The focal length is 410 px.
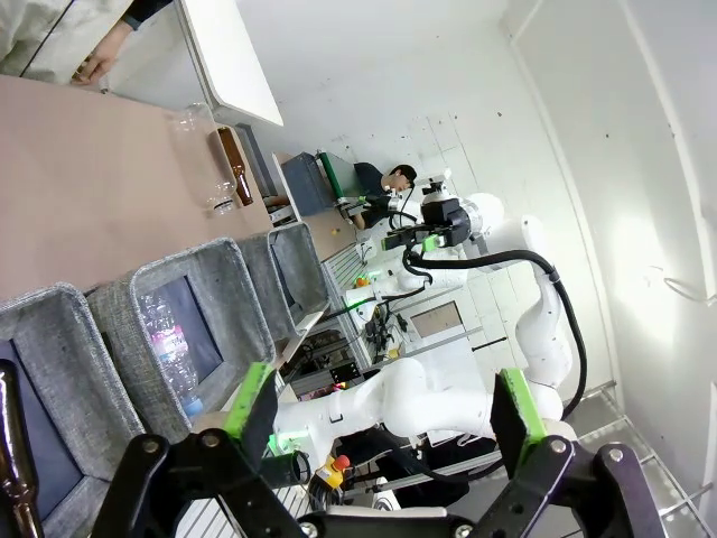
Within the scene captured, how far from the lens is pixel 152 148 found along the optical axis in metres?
0.653

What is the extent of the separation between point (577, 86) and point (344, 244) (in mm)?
2001

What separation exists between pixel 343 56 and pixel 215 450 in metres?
3.367

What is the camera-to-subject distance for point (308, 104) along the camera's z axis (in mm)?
3384

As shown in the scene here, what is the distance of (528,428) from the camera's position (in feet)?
0.331

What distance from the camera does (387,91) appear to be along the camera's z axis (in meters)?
3.266

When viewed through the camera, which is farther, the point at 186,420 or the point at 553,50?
the point at 553,50

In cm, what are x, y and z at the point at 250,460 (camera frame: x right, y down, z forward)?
(-3.1, 5.4, 10.7)

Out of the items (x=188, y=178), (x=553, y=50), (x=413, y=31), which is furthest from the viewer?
(x=413, y=31)

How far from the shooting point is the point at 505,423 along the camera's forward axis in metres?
0.118

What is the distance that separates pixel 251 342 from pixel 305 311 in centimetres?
37.5

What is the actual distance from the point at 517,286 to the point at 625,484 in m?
3.522

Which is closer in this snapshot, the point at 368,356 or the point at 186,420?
the point at 186,420

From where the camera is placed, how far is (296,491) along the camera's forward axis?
90.5 centimetres

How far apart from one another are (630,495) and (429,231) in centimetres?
69.5

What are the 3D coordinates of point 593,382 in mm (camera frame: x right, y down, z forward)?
(2306, 1058, 3439)

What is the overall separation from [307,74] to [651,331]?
340.5cm

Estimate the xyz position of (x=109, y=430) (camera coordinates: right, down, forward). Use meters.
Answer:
(-0.253, 0.158, 0.337)

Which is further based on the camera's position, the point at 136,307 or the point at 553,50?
the point at 553,50

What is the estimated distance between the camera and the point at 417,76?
3.200 metres

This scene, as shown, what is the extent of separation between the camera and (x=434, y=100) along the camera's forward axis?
322.8 centimetres

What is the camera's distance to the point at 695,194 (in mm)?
1570

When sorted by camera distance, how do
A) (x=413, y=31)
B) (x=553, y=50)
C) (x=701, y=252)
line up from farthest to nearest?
(x=413, y=31) → (x=553, y=50) → (x=701, y=252)
